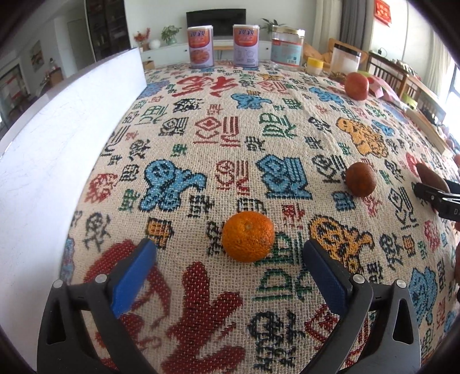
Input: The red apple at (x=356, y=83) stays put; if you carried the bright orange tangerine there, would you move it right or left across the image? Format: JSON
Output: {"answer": "right"}
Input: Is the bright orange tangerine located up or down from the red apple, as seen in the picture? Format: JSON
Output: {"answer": "down"}
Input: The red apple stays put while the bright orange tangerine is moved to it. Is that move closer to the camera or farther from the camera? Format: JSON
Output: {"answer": "farther"}
